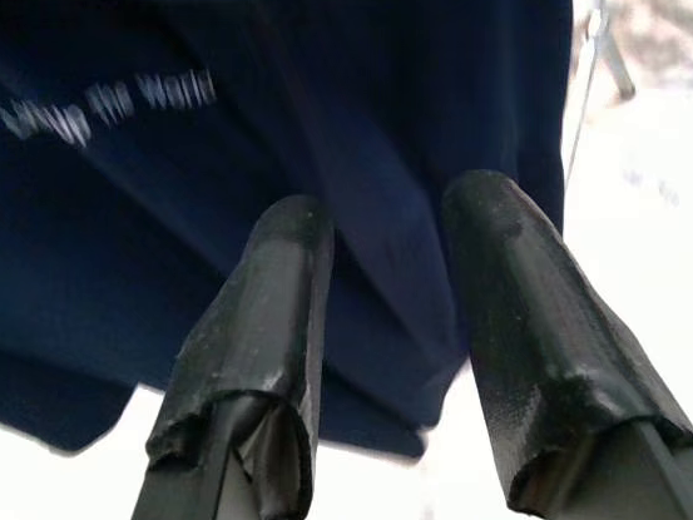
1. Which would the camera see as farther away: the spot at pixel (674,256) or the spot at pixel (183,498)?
the spot at pixel (674,256)
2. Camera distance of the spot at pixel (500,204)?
~0.078 m
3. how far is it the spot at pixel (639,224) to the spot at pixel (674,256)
~0.083 m
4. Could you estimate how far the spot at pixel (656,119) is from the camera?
~1.014 m
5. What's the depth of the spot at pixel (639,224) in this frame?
~0.895 m
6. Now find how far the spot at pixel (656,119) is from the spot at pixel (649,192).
~0.200 m
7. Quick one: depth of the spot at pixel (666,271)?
~0.833 m
